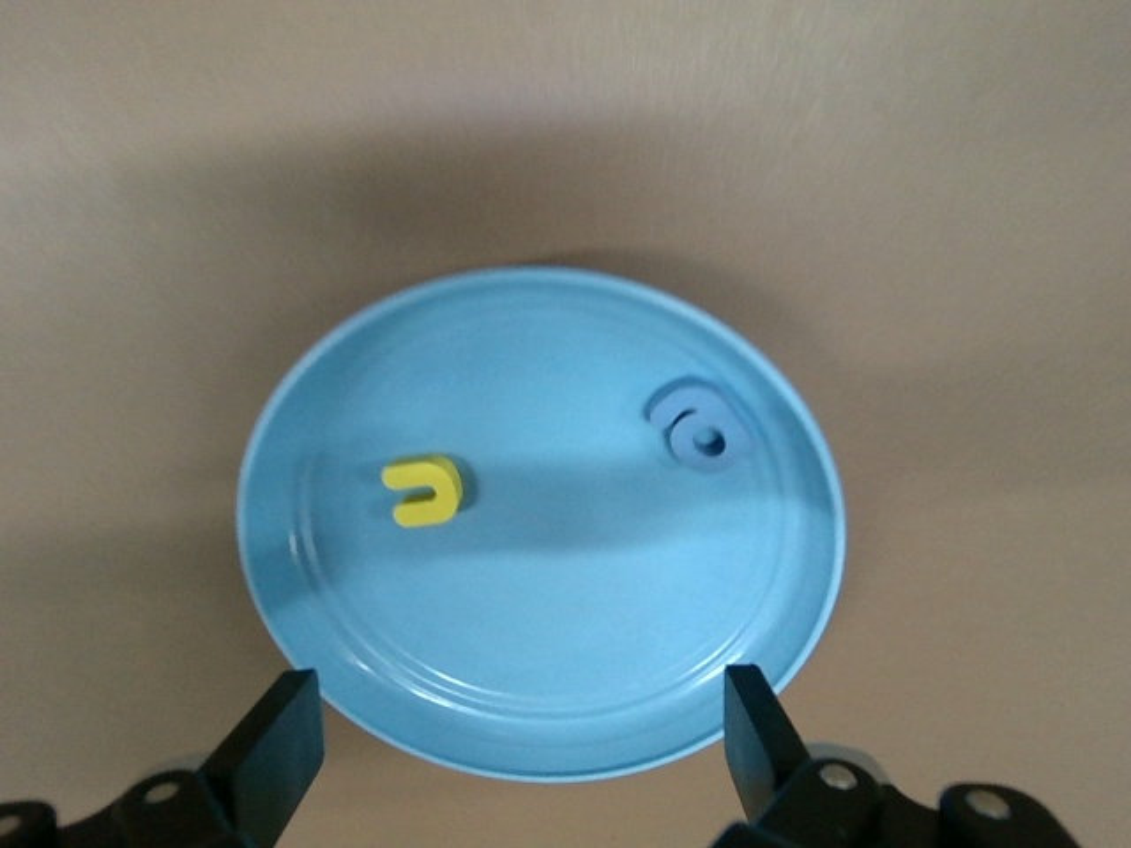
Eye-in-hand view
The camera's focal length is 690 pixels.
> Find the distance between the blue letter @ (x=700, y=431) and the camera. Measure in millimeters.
Close to 224 mm.
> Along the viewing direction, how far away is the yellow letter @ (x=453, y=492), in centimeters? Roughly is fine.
Somewhere near 23 cm.
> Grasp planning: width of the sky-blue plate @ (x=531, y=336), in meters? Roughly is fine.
About 0.19 m, judging by the image.
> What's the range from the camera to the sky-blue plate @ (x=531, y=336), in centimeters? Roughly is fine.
That's 21 cm.
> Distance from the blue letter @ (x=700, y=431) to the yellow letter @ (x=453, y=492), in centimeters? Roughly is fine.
Roughly 9 cm.
